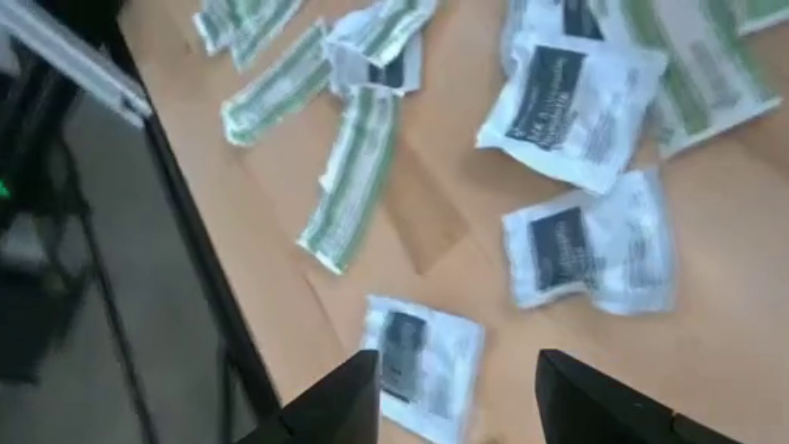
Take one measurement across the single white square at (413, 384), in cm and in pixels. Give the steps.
Real size ≈ 5.1 cm
Endpoints: (405, 427), (429, 307)
Size in pixels = √((429 - 405)² + (427 - 307)²) = 122 px
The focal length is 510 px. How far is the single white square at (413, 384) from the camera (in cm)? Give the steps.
Distance from the camera = focal length × real size / size in pixels = 510 × 5.1 / 122 = 21.3 cm
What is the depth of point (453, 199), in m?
0.21
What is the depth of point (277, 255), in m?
0.27
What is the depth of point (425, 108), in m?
0.22
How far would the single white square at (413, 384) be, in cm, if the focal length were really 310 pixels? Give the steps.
Distance from the camera = focal length × real size / size in pixels = 310 × 5.1 / 122 = 13.0 cm
